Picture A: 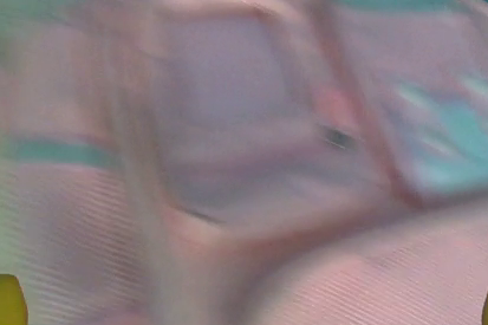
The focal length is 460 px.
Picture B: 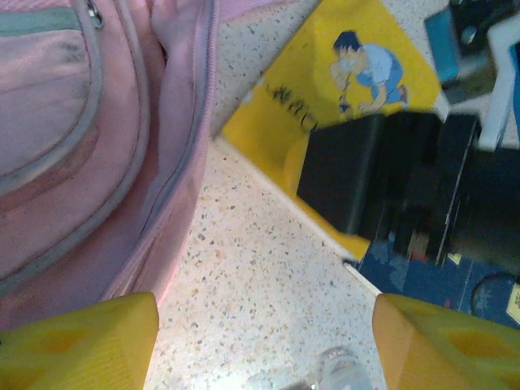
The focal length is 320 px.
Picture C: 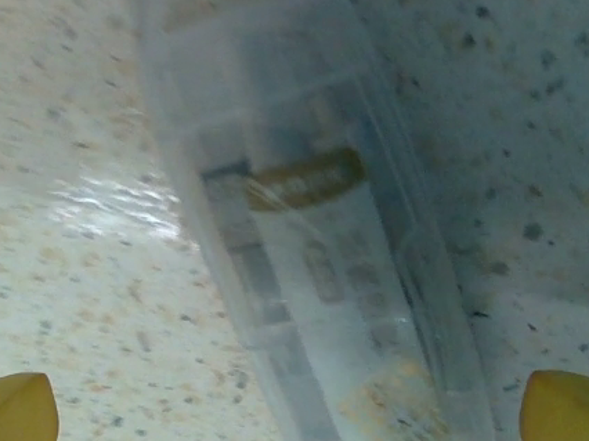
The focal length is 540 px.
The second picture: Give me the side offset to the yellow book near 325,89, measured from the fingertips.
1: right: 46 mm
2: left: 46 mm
1

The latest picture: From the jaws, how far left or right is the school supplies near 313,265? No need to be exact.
Right: 5 mm.

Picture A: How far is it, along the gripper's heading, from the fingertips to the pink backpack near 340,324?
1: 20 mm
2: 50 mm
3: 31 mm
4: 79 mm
4

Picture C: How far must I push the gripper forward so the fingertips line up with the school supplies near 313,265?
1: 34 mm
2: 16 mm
2

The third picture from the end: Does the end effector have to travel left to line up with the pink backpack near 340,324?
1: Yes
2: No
2

